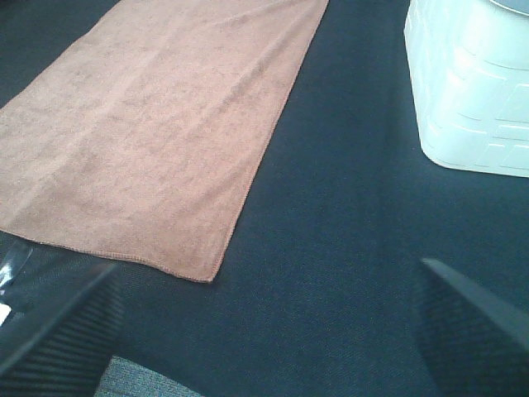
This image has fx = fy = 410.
How far does the TCP still need to travel forward to reach the level of the small white tag? Round it. Answer: 18 cm
Which way in the onboard image, up or down, gets the tool pointing at the small white tag? Answer: down
Align with the small white tag: left or right? Answer: left
